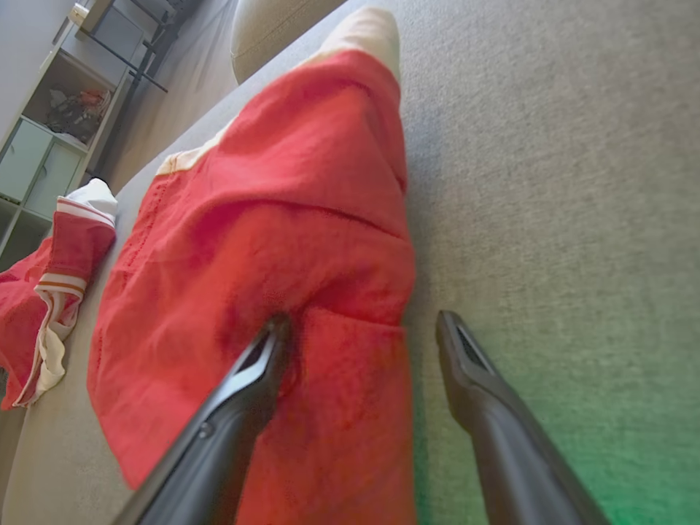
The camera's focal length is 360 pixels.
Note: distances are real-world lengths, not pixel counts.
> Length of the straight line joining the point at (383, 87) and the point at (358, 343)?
7.0 centimetres
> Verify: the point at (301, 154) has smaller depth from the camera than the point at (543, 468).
no
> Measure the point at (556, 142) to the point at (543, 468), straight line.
9.4 centimetres
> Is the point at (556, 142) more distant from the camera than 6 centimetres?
yes
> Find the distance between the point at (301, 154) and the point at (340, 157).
1.1 centimetres
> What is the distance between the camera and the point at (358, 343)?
9.4 centimetres
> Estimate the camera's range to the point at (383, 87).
10.1 centimetres
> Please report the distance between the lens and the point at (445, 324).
9.8 centimetres
